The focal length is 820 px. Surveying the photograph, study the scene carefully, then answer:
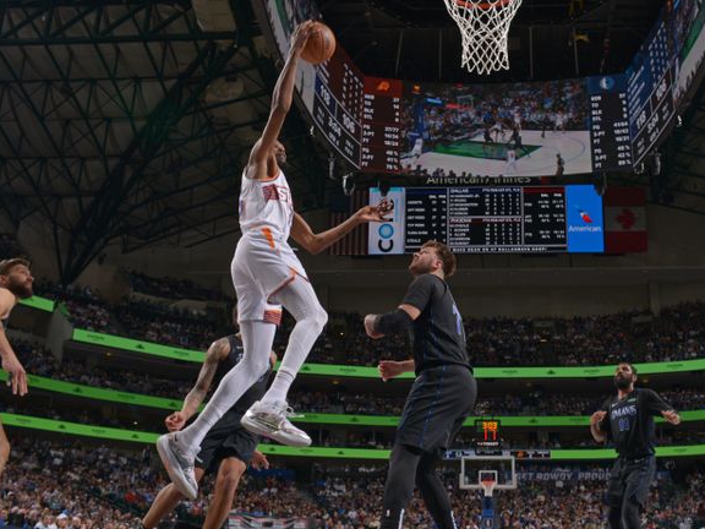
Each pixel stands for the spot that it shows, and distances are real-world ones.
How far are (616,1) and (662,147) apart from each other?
7.47m

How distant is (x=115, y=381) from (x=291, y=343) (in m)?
32.9

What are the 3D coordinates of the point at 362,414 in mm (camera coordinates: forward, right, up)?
(37081, 480, -6767)

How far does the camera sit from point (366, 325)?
530 cm

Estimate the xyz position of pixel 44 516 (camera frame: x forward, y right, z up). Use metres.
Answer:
(21.02, -7.67, -6.28)

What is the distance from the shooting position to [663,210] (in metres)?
39.9

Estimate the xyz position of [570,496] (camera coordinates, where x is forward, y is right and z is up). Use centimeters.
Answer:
(3303, 892, -948)

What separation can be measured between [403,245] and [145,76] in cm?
1030

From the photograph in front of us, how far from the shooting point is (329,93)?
22.6m

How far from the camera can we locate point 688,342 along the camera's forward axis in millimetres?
37024

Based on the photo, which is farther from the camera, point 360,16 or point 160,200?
point 160,200

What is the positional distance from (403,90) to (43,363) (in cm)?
1836

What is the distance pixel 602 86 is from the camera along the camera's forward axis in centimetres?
2416

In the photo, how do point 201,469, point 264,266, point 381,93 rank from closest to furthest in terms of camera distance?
point 264,266, point 201,469, point 381,93

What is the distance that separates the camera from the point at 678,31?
20.1m

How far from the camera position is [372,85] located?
24.8 metres

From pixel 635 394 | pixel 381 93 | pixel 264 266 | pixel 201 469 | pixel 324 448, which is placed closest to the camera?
pixel 264 266

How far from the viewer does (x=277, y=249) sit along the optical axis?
5.46m

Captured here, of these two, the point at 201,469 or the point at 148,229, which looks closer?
the point at 201,469

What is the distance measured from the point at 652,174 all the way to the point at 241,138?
16.8 m

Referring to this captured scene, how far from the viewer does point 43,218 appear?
37602mm

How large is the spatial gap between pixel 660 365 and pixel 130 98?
2417 centimetres

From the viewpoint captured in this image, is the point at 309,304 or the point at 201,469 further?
the point at 201,469
